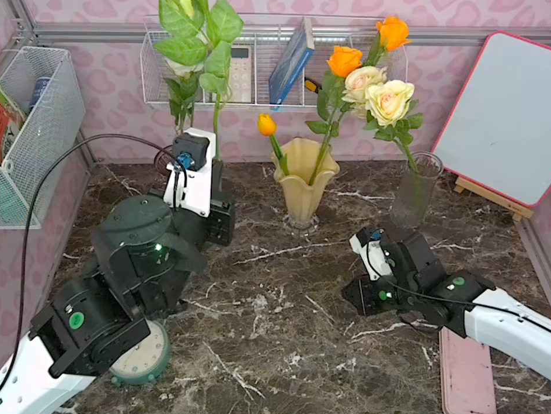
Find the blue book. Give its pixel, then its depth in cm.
(289, 69), 91.2 cm
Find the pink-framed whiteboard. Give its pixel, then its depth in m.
(516, 122), 0.926 m
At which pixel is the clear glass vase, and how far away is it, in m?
(423, 167), 1.002 m
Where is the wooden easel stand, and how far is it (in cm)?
(518, 211), 108.0 cm
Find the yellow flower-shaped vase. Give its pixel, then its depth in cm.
(301, 195), 94.0 cm
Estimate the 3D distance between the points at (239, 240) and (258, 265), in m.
0.085
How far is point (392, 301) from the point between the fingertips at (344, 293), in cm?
14.4
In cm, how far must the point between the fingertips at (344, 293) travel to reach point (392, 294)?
14.8
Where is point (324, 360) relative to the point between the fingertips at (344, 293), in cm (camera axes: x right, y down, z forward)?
-3.3, 14.4, 4.4
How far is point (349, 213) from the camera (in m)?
1.117
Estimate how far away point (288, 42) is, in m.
0.957
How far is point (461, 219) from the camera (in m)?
1.105
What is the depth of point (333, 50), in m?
0.846
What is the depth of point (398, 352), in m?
0.886
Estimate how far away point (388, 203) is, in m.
1.133
